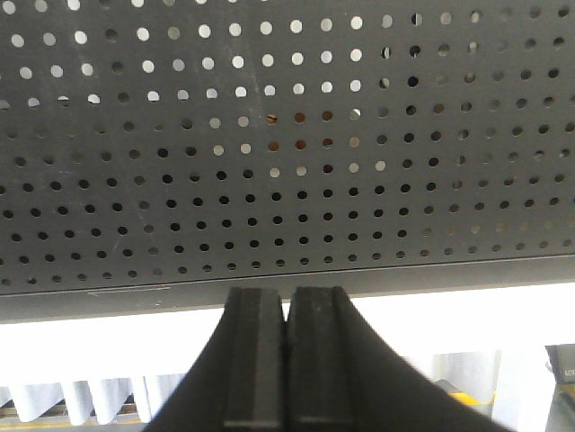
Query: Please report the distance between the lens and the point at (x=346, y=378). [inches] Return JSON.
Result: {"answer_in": 3.1}
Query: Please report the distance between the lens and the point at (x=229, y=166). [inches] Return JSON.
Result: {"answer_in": 10.4}
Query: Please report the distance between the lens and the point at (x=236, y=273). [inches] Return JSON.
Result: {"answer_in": 11.5}
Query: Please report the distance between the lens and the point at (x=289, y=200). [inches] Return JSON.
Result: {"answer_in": 10.8}
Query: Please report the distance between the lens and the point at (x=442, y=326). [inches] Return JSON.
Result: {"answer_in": 11.4}
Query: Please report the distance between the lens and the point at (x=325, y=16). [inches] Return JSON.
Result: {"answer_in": 9.1}
